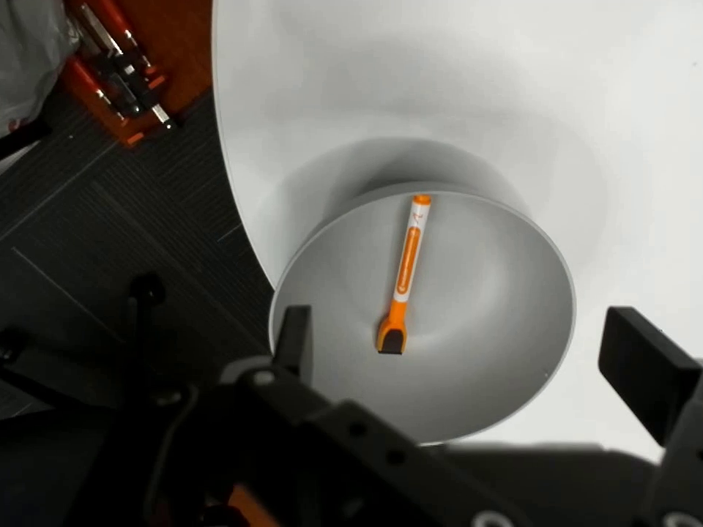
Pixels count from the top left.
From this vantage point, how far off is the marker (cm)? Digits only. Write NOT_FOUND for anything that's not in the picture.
32.9
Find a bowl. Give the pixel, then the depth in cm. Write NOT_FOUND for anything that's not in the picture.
(488, 373), 34.8 cm
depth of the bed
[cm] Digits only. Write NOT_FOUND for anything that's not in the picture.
NOT_FOUND
